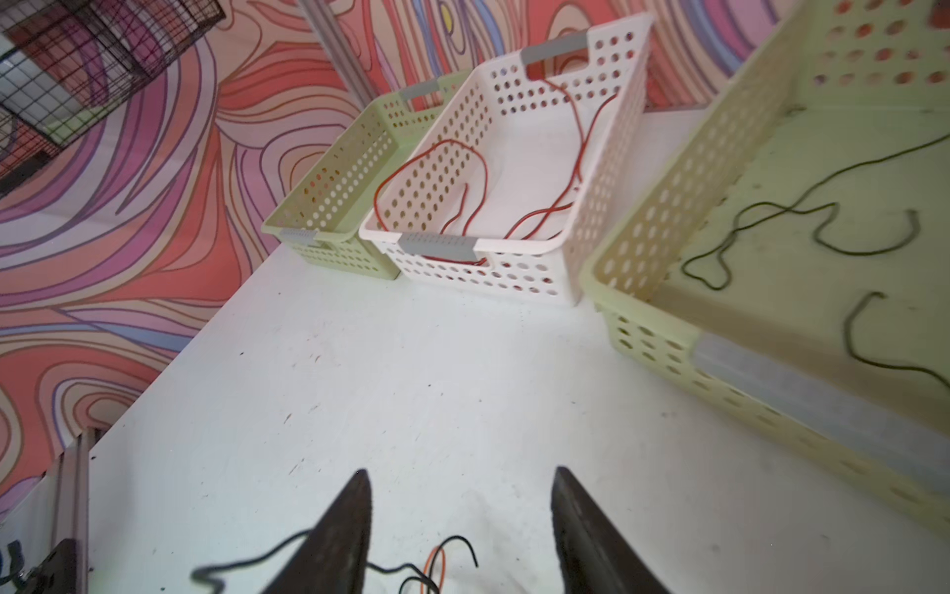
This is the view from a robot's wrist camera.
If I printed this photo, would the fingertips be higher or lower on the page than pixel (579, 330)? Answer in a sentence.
The fingertips are lower in the photo.
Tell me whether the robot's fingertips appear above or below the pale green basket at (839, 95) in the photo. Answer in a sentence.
The robot's fingertips appear below the pale green basket at (839, 95) in the photo.
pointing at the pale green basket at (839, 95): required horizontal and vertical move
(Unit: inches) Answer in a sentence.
Go 12.1 inches to the right and 4.0 inches up.
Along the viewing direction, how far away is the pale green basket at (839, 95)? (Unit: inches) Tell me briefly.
Approximately 10.4 inches.
